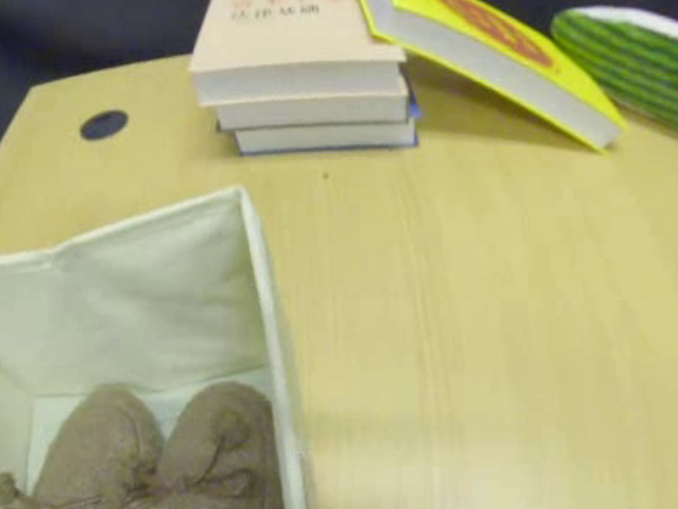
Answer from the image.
> How far does the counter near (614, 441) lie from the point of view of this shot?
[A] 33.1 centimeters
[B] 11.1 centimeters
[C] 19.2 centimeters
[D] 6.4 centimeters
[A]
> How far is the spot at (175, 53) from where the picture was taken?
[A] 312.8 centimeters
[B] 116.9 centimeters
[C] 71.5 centimeters
[D] 191.3 centimeters
[C]
> What's the camera depth reading for the spot at (406, 220)?
[A] 25.9 centimeters
[B] 46.4 centimeters
[B]
> Where along the depth axis is the spot at (112, 368), counting from the camera?
[A] 11.8 centimeters
[B] 31.9 centimeters
[C] 19.4 centimeters
[D] 7.1 centimeters
[B]
> Along the viewing direction, how far away is the spot at (530, 77)?
[A] 46.5 centimeters
[B] 85.3 centimeters
[A]
